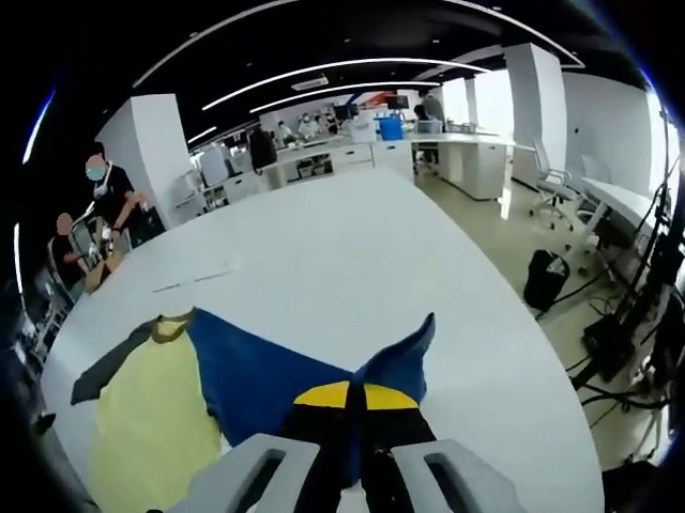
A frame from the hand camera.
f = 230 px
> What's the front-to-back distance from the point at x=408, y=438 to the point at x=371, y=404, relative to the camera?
0.9 inches.
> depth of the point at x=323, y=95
162.7 inches.
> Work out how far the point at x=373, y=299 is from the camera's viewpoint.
11.1 inches.
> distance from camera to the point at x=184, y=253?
22.0 inches.
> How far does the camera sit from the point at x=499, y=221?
73.4 inches.
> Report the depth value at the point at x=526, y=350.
6.9 inches.
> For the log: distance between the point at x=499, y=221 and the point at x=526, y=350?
87.0 inches.
